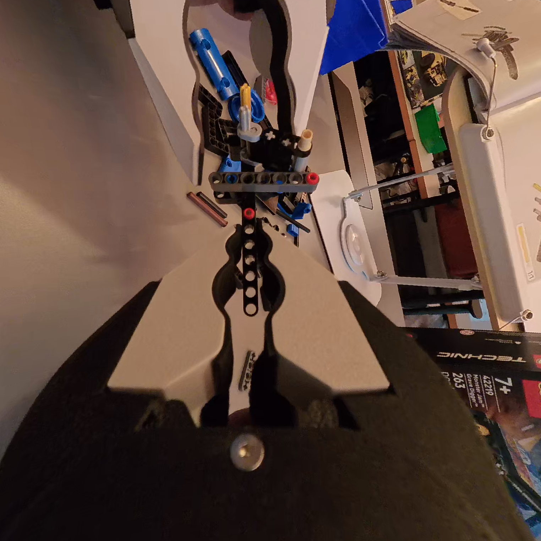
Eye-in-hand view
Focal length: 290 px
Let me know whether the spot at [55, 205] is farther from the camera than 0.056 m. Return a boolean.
True
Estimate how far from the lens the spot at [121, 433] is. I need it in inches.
2.2 in
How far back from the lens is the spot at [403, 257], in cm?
139.8 cm
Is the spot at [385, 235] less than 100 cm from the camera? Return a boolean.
True
